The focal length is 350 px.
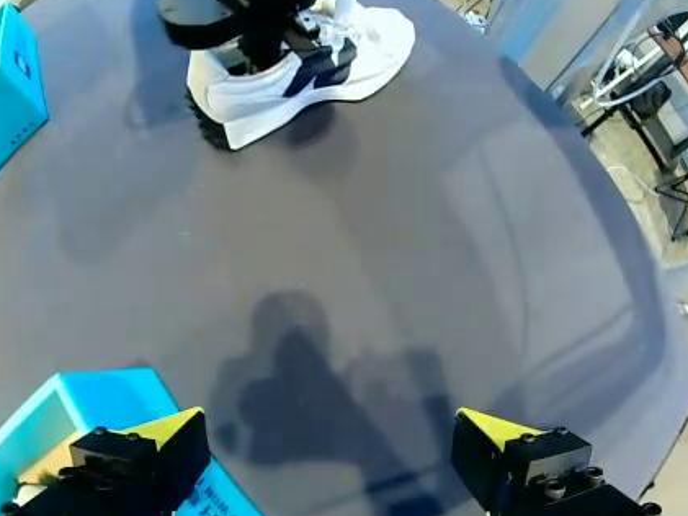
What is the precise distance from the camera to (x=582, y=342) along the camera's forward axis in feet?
1.11

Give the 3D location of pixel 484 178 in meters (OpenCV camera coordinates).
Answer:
(0.164, -0.094, 0.374)

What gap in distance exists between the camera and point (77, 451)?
0.06 metres

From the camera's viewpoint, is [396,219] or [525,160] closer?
[396,219]

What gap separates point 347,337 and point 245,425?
12.7 centimetres

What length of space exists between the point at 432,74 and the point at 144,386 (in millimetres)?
489

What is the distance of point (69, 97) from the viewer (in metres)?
0.35

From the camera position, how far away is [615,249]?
0.38 meters

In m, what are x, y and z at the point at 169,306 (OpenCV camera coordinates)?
(-0.169, 0.045, 0.302)

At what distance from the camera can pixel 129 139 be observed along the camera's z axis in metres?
0.34

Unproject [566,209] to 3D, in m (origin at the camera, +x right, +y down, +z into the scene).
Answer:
(0.288, -0.067, 0.380)

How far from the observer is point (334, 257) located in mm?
331

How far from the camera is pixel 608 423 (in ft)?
1.03

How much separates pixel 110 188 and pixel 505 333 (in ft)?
1.53

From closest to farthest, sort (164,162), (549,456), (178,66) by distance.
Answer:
1. (549,456)
2. (164,162)
3. (178,66)

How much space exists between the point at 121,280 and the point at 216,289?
10.8 cm

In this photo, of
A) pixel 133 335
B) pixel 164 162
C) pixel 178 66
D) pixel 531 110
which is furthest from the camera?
pixel 531 110

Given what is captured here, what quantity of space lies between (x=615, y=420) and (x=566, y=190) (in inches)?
12.56

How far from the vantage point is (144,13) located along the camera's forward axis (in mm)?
408

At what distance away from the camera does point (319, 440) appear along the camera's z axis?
0.29 m

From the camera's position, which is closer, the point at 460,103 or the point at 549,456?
the point at 549,456

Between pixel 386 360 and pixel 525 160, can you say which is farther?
pixel 525 160

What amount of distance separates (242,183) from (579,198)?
0.43m
